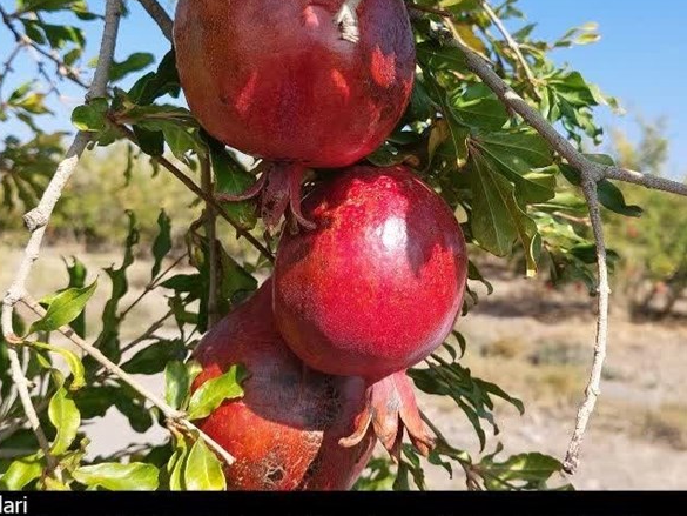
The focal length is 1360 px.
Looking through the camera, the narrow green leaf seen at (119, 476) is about 54.5 cm away.
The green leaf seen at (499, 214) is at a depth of 56.9 cm.
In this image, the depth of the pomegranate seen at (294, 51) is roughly 50.8 cm.
